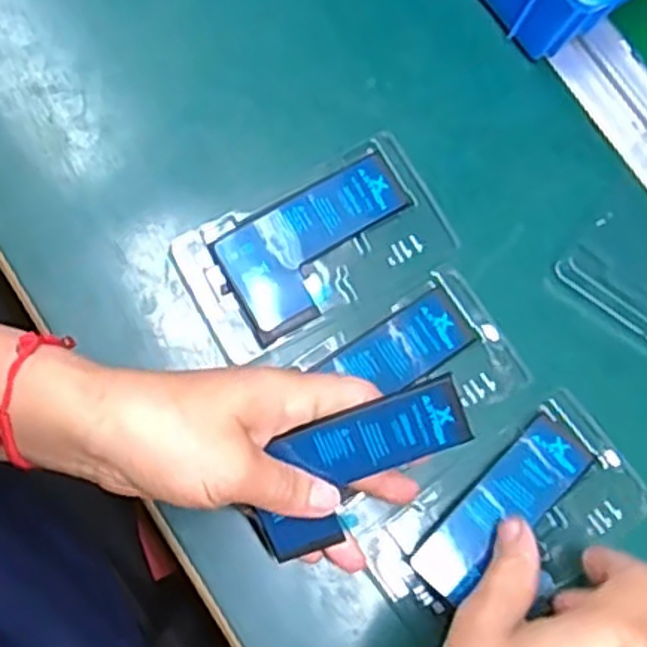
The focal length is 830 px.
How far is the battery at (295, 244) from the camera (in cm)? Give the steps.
Endpoints: (233, 294), (410, 196)
Actual size ≈ 10.1 cm
Size in pixels = √((410 - 233)² + (294 - 196)²) = 202 px
Depth = focal length · actual size / size in pixels = 830 · 10.1 / 202 = 41.5 cm
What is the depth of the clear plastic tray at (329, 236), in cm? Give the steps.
Endpoints: (203, 322), (433, 199)
Actual size ≈ 13.0 cm
Size in pixels = √((433 - 203)² + (322 - 199)²) = 261 px
Depth = focal length · actual size / size in pixels = 830 · 13.0 / 261 = 41.3 cm
